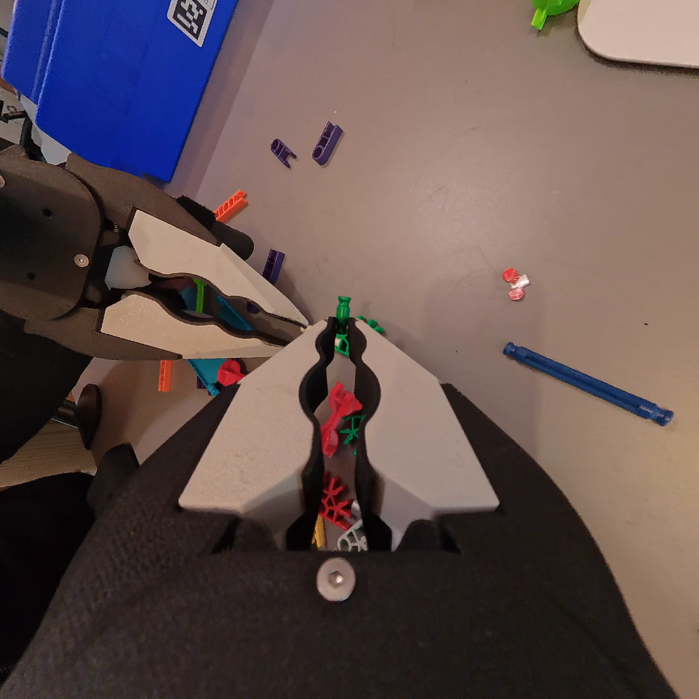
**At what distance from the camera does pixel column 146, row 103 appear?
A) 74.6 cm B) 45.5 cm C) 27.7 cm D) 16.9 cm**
C

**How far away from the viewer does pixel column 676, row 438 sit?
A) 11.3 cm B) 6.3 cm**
A

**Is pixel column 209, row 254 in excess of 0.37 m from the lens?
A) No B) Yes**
A

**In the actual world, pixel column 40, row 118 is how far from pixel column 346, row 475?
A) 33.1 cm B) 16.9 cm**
A

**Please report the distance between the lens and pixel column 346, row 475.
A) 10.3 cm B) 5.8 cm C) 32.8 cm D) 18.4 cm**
D

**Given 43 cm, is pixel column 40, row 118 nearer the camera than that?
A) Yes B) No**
A

